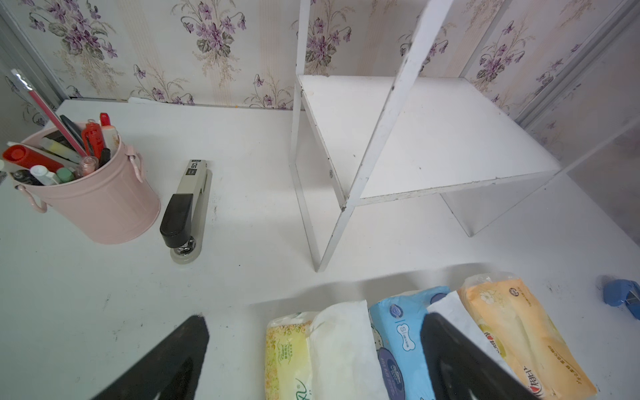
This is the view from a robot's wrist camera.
Depth-wise, along the approach, the pink pen cup lies in front of the fingers by six inches.
Horizontally, the pink pen cup is offset from the gripper to the left.
The stapler at (185, 214) lies to the gripper's left.
In this image, the depth of the stapler at (185, 214) is roughly eleven inches.
The yellow pack at (510, 315) lies ahead of the gripper tips, along the gripper axis, by five inches.
